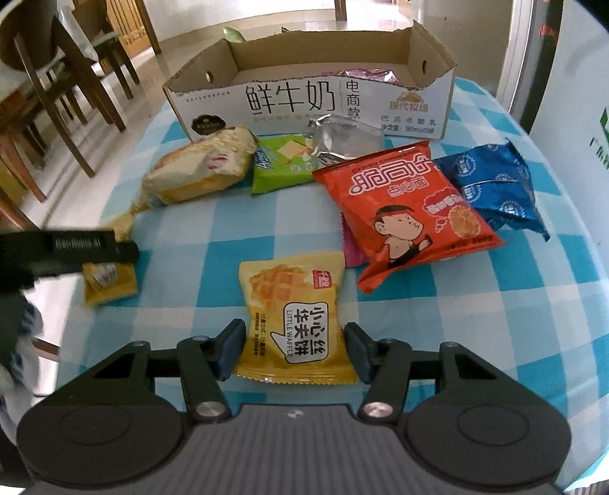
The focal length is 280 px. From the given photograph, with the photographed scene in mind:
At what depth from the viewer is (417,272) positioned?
7.09 inches

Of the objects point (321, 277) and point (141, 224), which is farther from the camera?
point (141, 224)

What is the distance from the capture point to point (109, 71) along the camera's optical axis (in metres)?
1.933

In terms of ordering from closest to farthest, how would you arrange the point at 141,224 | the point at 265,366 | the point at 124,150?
the point at 265,366 < the point at 141,224 < the point at 124,150

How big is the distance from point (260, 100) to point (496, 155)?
0.213 m

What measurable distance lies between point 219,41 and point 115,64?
144.1 cm

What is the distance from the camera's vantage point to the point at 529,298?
6.28 inches

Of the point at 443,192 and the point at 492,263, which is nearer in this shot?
the point at 443,192

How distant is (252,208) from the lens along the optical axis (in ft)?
0.748

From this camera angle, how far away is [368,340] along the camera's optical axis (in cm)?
10.6

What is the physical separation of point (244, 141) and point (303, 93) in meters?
0.077

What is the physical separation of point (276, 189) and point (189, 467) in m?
0.219

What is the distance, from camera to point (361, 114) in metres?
0.237

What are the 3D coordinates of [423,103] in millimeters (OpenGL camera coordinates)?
(116, 143, -210)

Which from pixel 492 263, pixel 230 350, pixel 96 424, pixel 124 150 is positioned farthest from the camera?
pixel 124 150

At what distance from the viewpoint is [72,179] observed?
2.931ft

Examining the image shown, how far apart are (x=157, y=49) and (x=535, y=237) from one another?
122.26 inches

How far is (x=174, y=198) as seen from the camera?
0.235 m

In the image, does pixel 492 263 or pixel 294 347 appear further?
pixel 492 263

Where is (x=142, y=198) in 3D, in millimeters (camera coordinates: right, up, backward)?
(-140, 56, -226)

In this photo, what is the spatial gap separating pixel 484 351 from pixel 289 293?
0.431 feet

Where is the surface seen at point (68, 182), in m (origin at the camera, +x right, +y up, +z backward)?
(-0.980, 0.336, -0.888)

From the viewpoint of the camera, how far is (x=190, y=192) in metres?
0.227
